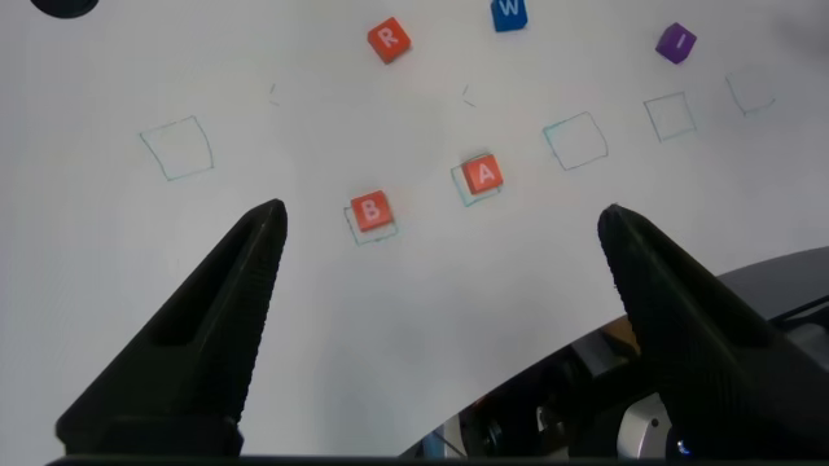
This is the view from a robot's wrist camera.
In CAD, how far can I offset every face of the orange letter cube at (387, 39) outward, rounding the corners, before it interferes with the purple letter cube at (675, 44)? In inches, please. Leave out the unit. 10.7
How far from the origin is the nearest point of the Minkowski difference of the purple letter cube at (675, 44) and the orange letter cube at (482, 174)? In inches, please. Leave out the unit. 9.1
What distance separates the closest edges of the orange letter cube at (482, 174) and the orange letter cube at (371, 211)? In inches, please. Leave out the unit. 3.1
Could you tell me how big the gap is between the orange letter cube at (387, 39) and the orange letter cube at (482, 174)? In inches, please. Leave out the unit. 4.7
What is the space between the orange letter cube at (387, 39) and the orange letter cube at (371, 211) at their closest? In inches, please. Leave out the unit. 4.9
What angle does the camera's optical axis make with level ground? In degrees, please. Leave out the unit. 79
